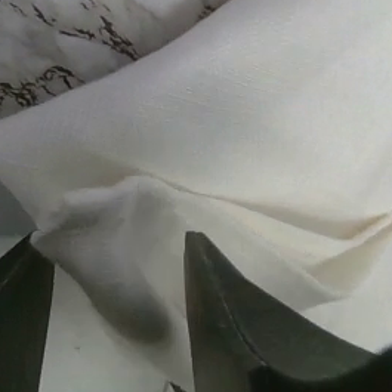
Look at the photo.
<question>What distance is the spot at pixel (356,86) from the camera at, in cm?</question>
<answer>18.2 centimetres</answer>
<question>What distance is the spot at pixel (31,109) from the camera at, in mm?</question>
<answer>131 millimetres</answer>
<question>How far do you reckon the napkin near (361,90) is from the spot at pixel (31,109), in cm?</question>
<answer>10.5 centimetres</answer>
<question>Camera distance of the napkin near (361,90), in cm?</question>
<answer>18.5 centimetres</answer>
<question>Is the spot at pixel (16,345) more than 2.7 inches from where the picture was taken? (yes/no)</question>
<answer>Yes</answer>
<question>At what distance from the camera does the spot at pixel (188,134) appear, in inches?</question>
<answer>6.2 inches</answer>
